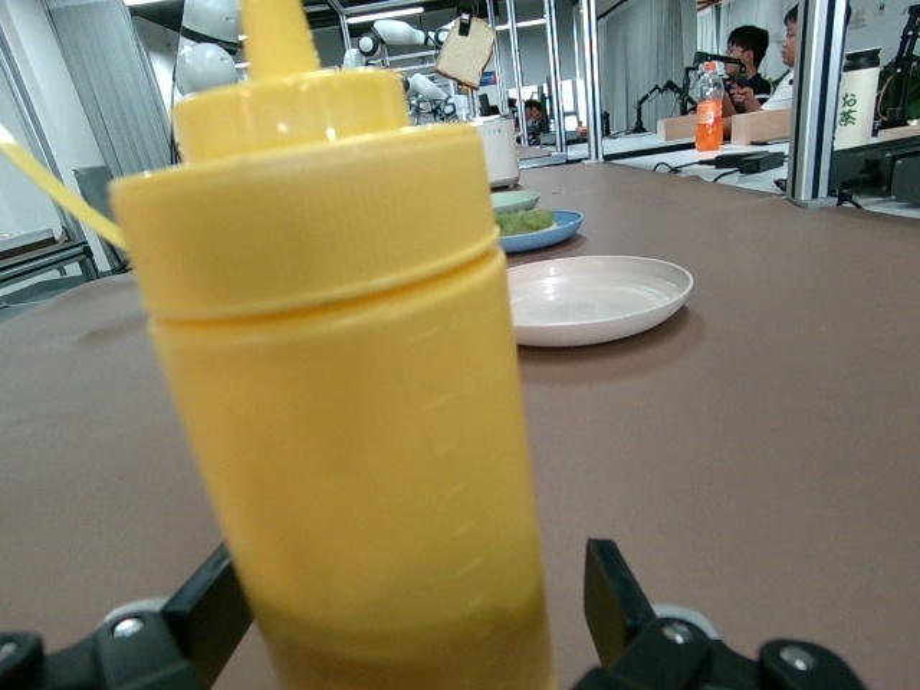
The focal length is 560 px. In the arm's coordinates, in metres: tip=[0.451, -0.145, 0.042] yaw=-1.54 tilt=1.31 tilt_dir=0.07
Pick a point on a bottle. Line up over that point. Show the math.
Bottle: at (344, 403)
Spot straight below the gripper: (454, 665)
Error right in the picture ≈ 0.005 m, ignoring height (the point only appears left of the landing spot because of the viewpoint)
Error up in the picture ≈ -0.058 m, ignoring height (the point only appears above the landing spot because of the viewpoint)
Picture right, in the arm's axes = (cos(yaw), sin(yaw)) = (cos(-1.54), sin(-1.54)) = (0.031, -1.000)
Picture up, in the arm's axes = (-sin(yaw), cos(yaw)) = (1.000, 0.031)
Move = error right × picture right + error up × picture up = 0.005 × (0.031, -1.000) + (-0.058) × (1.000, 0.031) = (-0.058, -0.007) m
Target = tip + move = (0.451, -0.145) + (-0.058, -0.007) = (0.393, -0.152) m
Distance to move = √((-0.058)² + (-0.007)²) = 0.058 m
Lined up before moving (within 0.02 m)? 0.058 ≥ 0.02, so no
